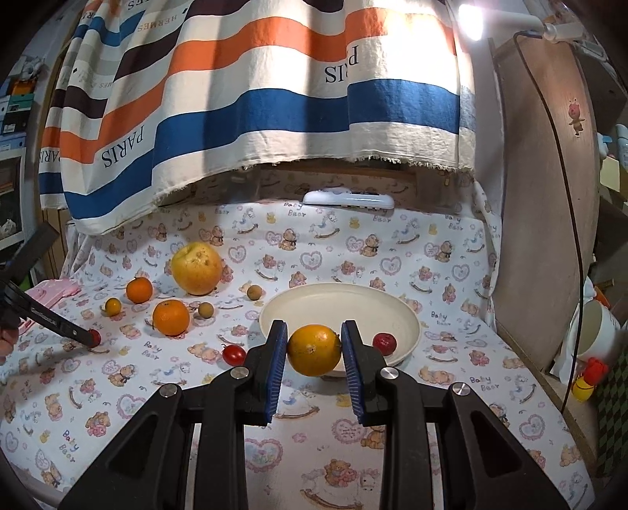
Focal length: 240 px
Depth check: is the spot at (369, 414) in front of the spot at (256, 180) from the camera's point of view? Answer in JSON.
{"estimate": true}
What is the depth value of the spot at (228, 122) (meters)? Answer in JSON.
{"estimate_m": 0.301}
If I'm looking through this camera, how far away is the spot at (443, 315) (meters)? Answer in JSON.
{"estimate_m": 0.360}
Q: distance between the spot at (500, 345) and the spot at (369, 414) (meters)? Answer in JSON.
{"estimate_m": 0.327}
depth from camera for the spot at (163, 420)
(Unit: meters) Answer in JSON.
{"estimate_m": 0.048}
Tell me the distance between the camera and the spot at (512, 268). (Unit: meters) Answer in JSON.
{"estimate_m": 0.286}
